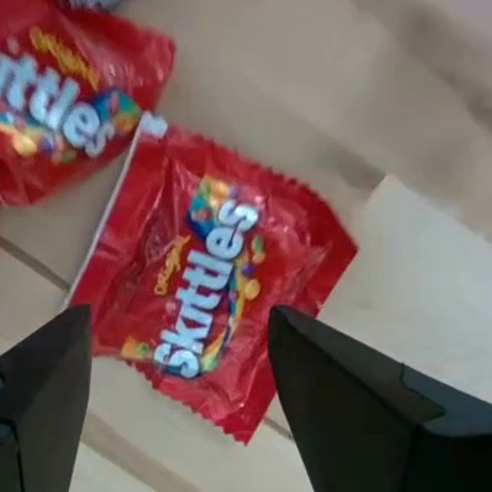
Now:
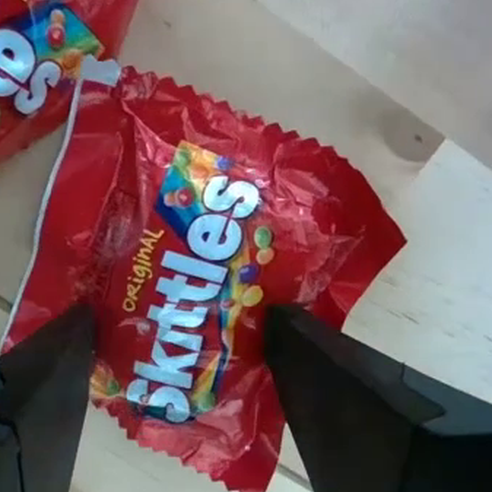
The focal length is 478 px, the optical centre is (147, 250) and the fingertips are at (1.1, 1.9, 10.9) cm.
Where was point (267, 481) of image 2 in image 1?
[255, 428]
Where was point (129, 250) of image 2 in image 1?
[163, 250]
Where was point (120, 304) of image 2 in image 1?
[152, 289]
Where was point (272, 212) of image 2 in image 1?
[265, 227]
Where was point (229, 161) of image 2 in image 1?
[237, 190]
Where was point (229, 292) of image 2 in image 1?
[235, 283]
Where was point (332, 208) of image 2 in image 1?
[308, 226]
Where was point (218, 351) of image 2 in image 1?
[224, 328]
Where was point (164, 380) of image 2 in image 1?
[183, 345]
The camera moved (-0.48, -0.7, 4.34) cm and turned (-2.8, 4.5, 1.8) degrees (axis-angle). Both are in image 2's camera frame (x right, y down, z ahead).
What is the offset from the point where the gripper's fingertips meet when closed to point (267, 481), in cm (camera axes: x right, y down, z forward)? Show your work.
Match in image 1: (255, 428)
Lens distortion: small
Without the rotation = (255, 428) rotated by (2.8, -4.5, -1.8) degrees = (220, 397)
Parallax in y = 397 - 481 = -84 px
Pixels from centre = 397 - 250 = 147 px
Depth = (focal length × move down - pixels from centre × move ahead) / parallax = (478 × (-0.7) - 147 × 4.34) / (-84) = (-334.6 - 637.98) / (-84) = -972.58 / (-84) = 11.6 cm
Right of the camera = (x - centre x) × depth / focal length = (267 - 147) × 11.6 / 478 = 2.9 cm
Down from the camera = (y - centre y) × depth / focal length = (481 - 250) × 11.6 / 478 = 5.6 cm
Offset = (right, down, depth) - fingertips = (2.9, 5.6, 11.6) - (1.1, 1.9, 10.9) = (1.8, 3.7, 0.7) cm
Would closing now pinch that exact spot? no
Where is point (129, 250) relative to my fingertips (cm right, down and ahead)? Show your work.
Match in image 1: (163, 250)
Lens distortion: small
Without the rotation = (163, 250) rotated by (2.8, -4.5, -1.8) degrees = (125, 227)
Parallax in y = 227 - 250 = -23 px
Pixels from centre = 227 - 250 = -23 px
Depth = (focal length × move down - pixels from centre × move ahead) / parallax = (478 × (-0.7) - (-23) × 4.34) / (-23) = (-334.6 - (-99.82)) / (-23) = -234.78 / (-23) = 10.2 cm
Right of the camera = (x - centre x) × depth / focal length = (129 - 147) × 10.2 / 478 = -0.4 cm
Down from the camera = (y - centre y) × depth / focal length = (250 - 250) × 10.2 / 478 = 0.0 cm
Offset = (right, down, depth) - fingertips = (-0.4, 0.0, 10.2) - (1.1, 1.9, 10.9) = (-1.5, -1.9, -0.7) cm
Would closing now pinch that exact spot? no
